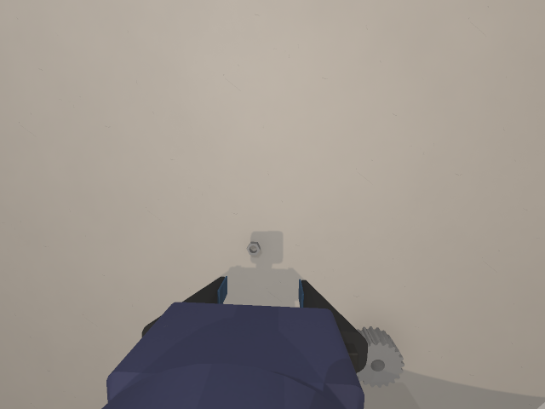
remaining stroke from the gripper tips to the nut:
87mm
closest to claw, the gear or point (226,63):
the gear
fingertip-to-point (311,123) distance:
160mm
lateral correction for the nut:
left: 19mm
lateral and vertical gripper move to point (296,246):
right: 30mm; up: 1mm
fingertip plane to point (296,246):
89mm
